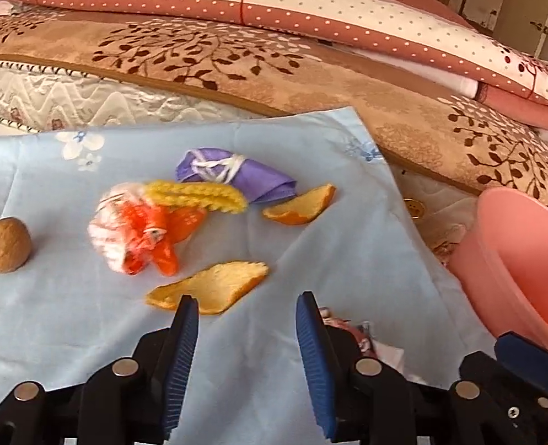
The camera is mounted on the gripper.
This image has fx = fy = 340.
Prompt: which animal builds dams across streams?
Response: beaver

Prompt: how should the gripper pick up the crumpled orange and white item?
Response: Pinch it gently with a light grip, since it looks soft and easily crushed.

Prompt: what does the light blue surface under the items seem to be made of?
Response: It looks like woven fabric.

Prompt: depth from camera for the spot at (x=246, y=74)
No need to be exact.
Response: 0.45 meters or so.

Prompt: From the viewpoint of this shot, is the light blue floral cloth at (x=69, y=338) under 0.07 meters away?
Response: No

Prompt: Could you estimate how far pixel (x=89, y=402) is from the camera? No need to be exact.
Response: Maybe 0.06 meters.

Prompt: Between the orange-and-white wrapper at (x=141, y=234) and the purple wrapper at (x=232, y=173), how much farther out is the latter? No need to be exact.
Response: Approximately 0.06 meters.

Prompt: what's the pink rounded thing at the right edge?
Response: looks like a bowl or tub

